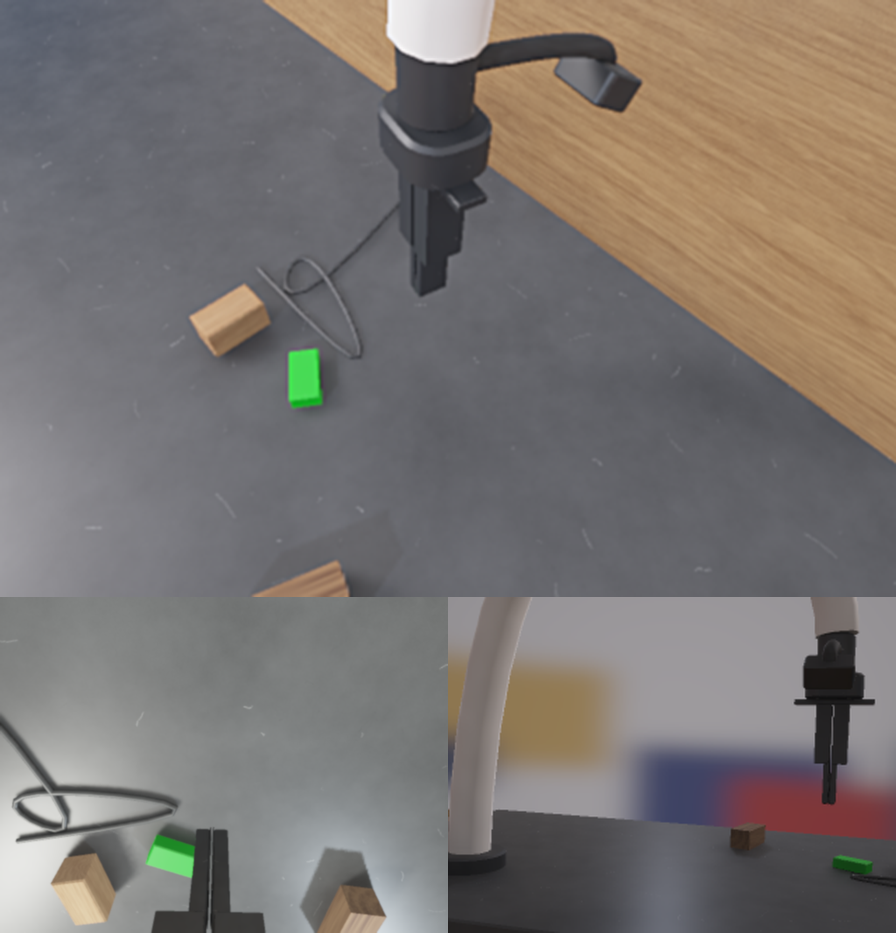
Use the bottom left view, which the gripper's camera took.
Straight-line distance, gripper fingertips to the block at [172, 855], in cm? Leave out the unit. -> 13.3
